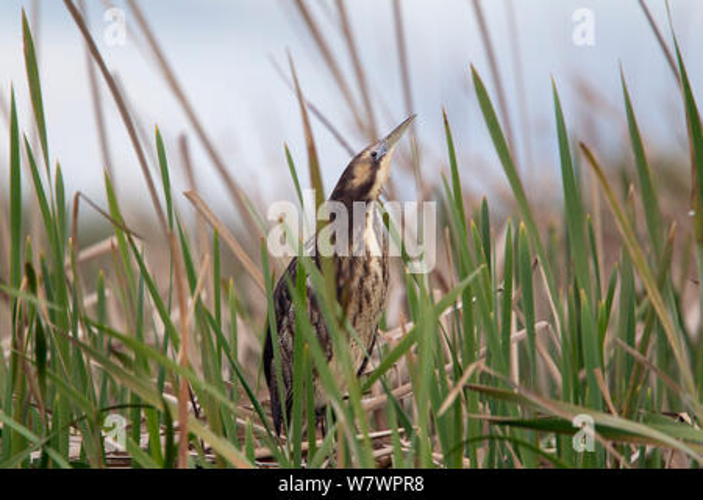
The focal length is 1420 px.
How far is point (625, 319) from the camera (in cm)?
220.4
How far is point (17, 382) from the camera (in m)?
2.191
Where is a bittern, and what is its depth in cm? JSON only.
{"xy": [347, 278], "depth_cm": 268.4}
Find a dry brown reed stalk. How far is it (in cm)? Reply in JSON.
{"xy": [227, 239], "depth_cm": 229.3}
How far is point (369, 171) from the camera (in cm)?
283.8
